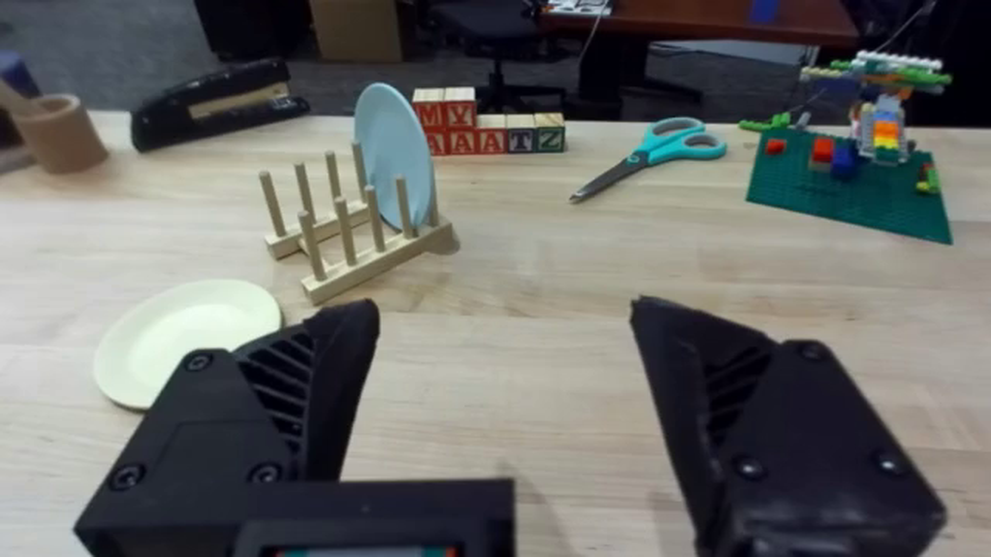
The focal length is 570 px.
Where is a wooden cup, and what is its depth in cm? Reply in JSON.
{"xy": [59, 136], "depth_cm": 54.2}
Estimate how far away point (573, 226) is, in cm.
48.5
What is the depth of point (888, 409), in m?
0.340
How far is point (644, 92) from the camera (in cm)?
255.3
